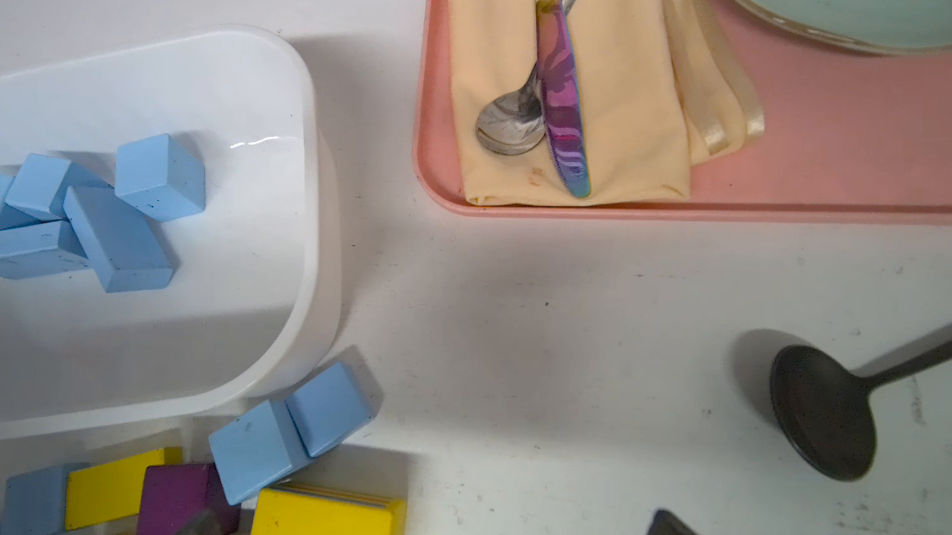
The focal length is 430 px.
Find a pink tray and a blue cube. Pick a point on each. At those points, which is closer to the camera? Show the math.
Pink tray: at (899, 140), depth ~ 20.7 cm
Blue cube: at (257, 448), depth ~ 17.9 cm
Comparison: 17.9 < 20.7
Answer: blue cube
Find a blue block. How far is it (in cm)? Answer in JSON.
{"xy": [160, 174], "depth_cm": 22.0}
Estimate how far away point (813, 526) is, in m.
0.17
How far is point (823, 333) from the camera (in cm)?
19.1
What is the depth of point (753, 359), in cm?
19.2
